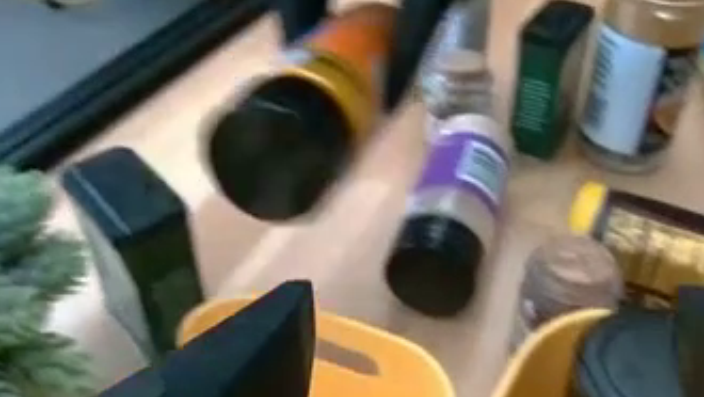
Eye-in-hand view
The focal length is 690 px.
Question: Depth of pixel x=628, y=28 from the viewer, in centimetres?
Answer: 35.7

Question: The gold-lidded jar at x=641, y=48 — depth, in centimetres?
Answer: 35.8

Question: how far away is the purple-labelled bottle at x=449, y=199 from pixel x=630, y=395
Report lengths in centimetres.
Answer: 16.8

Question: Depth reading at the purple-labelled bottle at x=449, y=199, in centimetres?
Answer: 32.4

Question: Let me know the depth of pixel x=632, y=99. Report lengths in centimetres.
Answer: 37.6

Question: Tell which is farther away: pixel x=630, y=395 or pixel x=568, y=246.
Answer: pixel x=568, y=246

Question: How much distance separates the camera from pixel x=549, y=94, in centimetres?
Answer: 38.9

